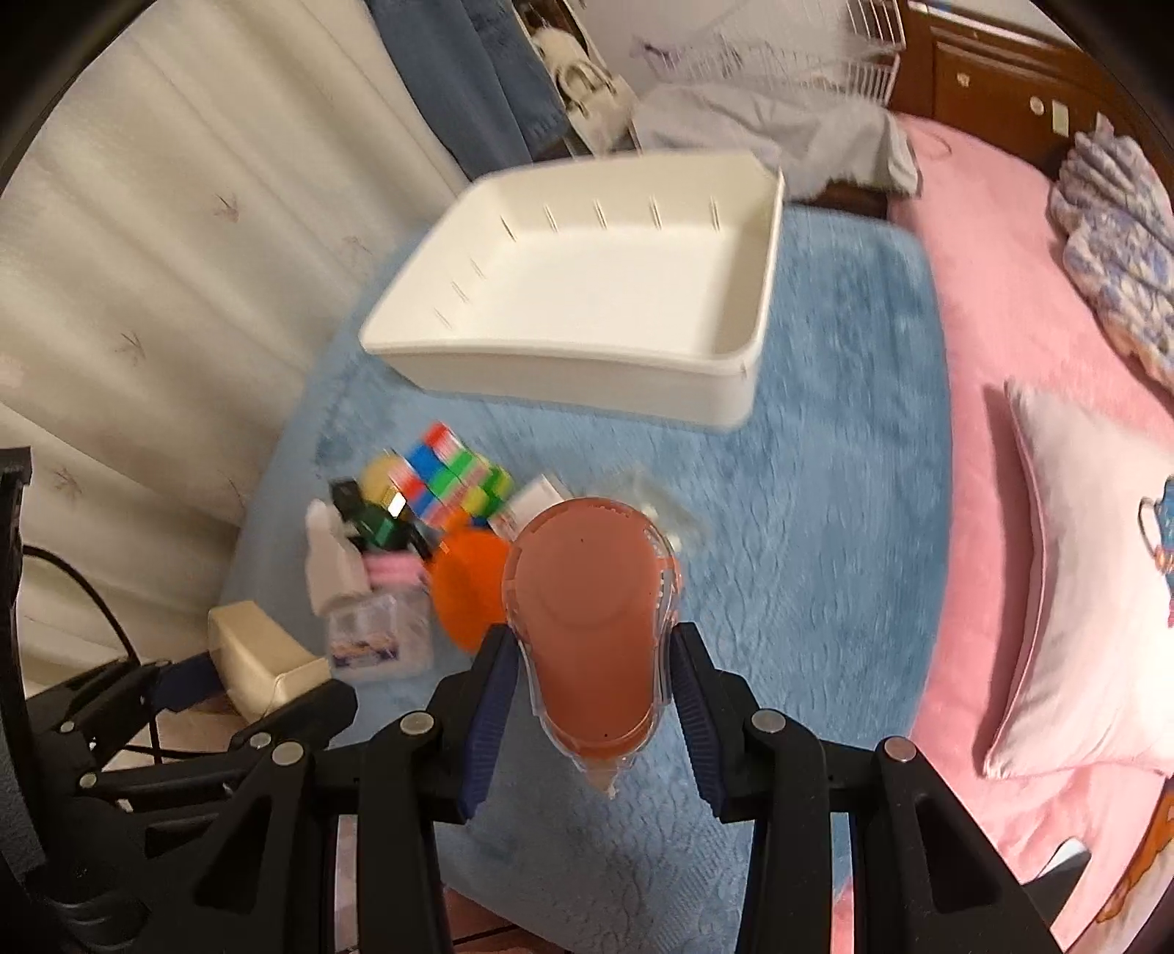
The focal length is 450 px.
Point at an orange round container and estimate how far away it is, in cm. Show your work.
Position in the image: (588, 588)
Opposite edges: (509, 620), (663, 638)
Size in the image = √((663 - 509)² + (638 - 620)²) = 155 px
Physical size ≈ 3.8 cm
Distance = focal length · physical size / size in the image = 450 · 3.8 / 155 = 11.0 cm
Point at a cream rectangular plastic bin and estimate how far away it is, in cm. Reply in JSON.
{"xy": [596, 282], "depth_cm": 37.3}
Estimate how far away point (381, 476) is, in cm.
34.6
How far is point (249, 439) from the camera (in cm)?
44.3
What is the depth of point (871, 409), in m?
0.260
